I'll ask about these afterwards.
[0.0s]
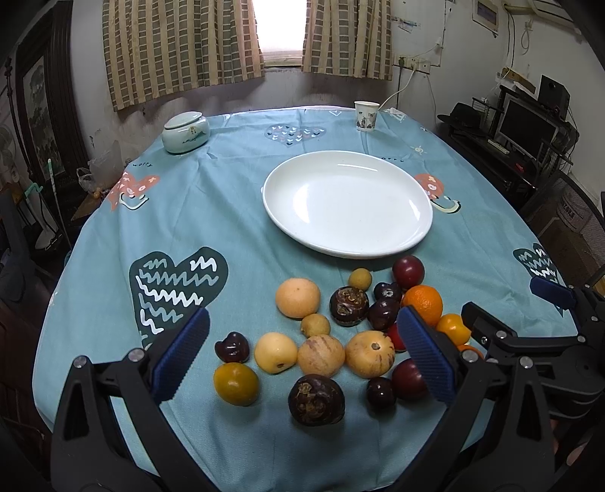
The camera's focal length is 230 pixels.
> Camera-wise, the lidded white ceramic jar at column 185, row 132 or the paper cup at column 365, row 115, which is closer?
Looking at the lidded white ceramic jar at column 185, row 132 and the paper cup at column 365, row 115, what sits nearer the lens is the lidded white ceramic jar.
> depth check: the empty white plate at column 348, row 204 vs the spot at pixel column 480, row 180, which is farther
Depth comparison of the empty white plate at column 348, row 204 and the spot at pixel column 480, row 180: the farther is the spot at pixel column 480, row 180.
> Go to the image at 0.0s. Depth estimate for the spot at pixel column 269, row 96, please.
Seen from the camera, the spot at pixel column 269, row 96 lies at a depth of 106.4 centimetres.
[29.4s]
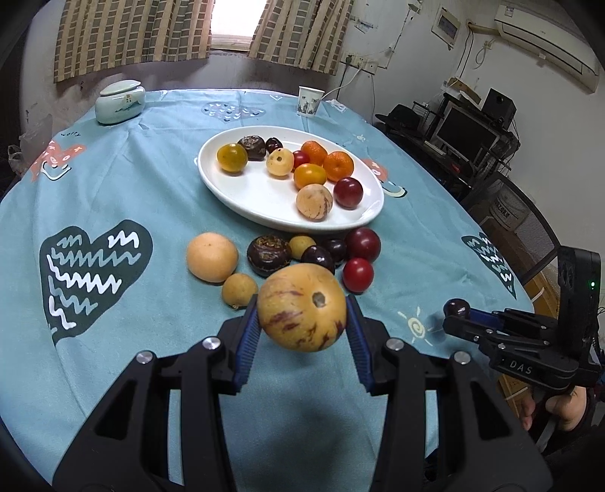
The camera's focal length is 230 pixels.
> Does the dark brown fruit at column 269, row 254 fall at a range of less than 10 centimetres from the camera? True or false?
false
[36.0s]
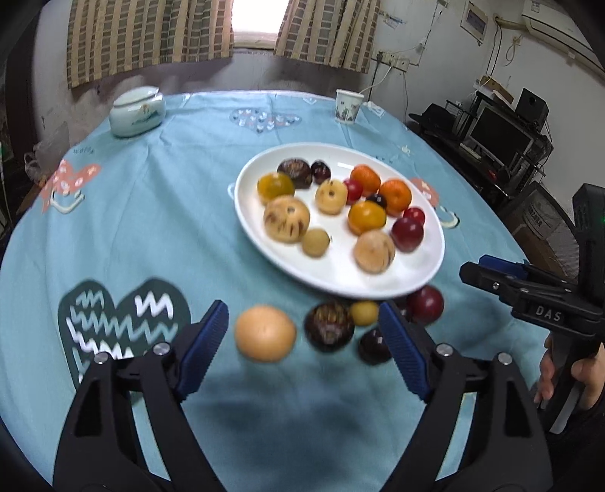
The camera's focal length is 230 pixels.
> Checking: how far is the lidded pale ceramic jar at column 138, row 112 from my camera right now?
From the viewpoint of this photo, the lidded pale ceramic jar at column 138, row 112 is 32.0 centimetres away.
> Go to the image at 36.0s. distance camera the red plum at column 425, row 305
The scene depth at the red plum at column 425, row 305 is 18.0 centimetres.
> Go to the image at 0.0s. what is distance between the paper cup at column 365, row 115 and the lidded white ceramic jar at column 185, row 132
The direct distance between the paper cup at column 365, row 115 and the lidded white ceramic jar at column 185, row 132 works out to 47.9 centimetres.
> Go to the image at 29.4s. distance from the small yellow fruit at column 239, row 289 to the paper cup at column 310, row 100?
The paper cup at column 310, row 100 lies at a distance from the small yellow fruit at column 239, row 289 of about 56.8 centimetres.
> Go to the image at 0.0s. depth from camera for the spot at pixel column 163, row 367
The scene depth at the spot at pixel column 163, row 367 is 6.1 centimetres.
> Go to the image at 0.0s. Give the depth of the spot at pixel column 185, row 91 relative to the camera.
From the look of it, the spot at pixel column 185, row 91 is 95.0 centimetres from the camera.
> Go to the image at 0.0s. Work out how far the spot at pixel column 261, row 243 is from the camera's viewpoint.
The distance from the camera to the spot at pixel column 261, row 243 is 30.0 centimetres.
